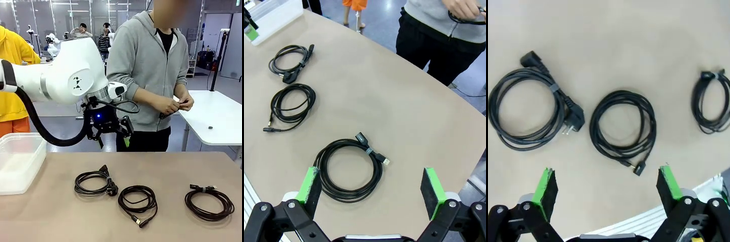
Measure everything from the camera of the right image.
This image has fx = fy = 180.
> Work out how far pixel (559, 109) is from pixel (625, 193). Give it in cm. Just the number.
24.6
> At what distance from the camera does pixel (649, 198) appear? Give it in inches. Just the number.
16.9
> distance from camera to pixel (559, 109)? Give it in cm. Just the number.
32.4
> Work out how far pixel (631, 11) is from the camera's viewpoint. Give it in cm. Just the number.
33.7
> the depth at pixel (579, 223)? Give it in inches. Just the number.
15.6
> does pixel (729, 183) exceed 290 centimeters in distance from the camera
no
